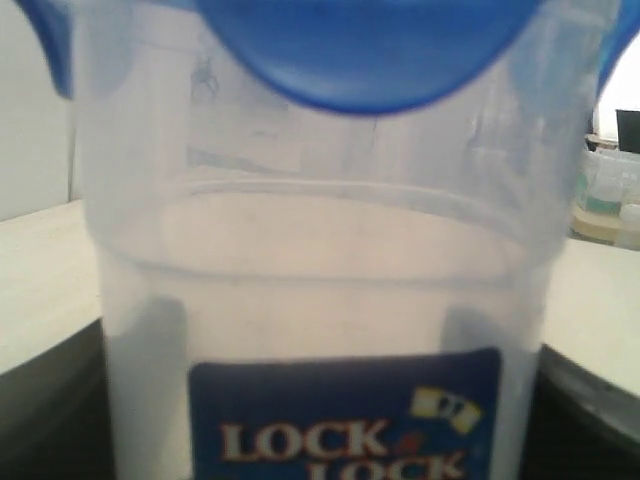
Query: How far from the camera would you say the spot at pixel [593, 358] is? Measure in inches. No need to be exact. Digits only.
Result: 13
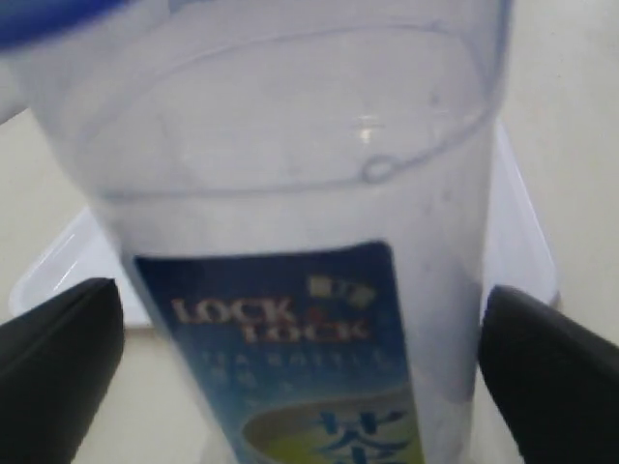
Query: How far from the camera would you say the spot at pixel [507, 264] is? Measure in inches. No need to be exact. Digits only.
Result: 8
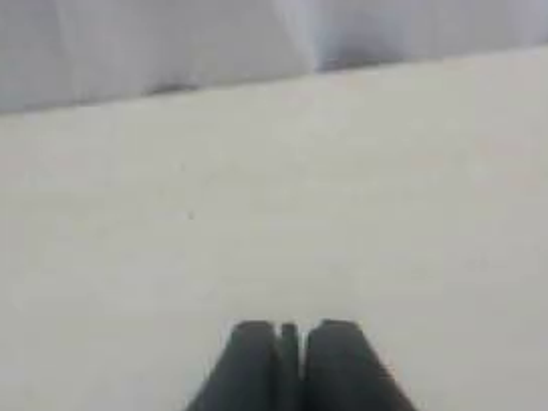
Query: How far from the camera would you say the spot at pixel [111, 160] is? Measure in inches. No need to be exact. Digits only.
Result: 24
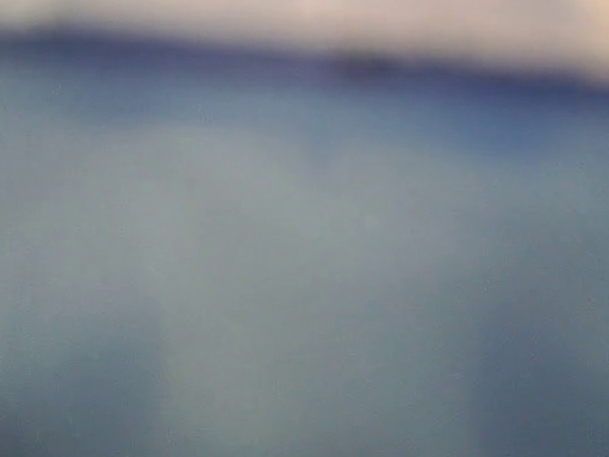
Query: How far from the camera would you say the spot at pixel [409, 436] is? Measure in inches. No need to be exact. Digits only.
Result: 8
